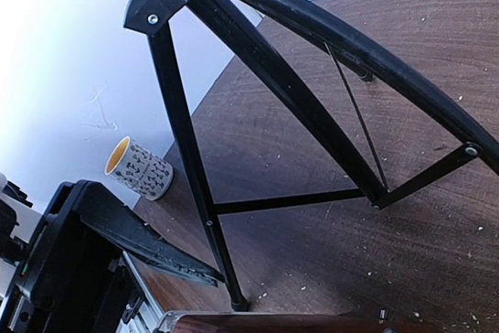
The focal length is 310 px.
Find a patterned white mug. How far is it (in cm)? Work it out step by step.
Position in the image: (132, 166)
Endpoints: (128, 188), (151, 153)
Span in pixels = √((151 − 128)² + (188 − 153)²) = 42 px
True span ≈ 8.1 cm
Distance = focal length × true span ÷ span in pixels = 310 × 8.1 ÷ 42 = 59.8 cm
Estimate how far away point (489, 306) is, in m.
0.185
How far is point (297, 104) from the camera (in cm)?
18.8
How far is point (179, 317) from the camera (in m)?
0.102
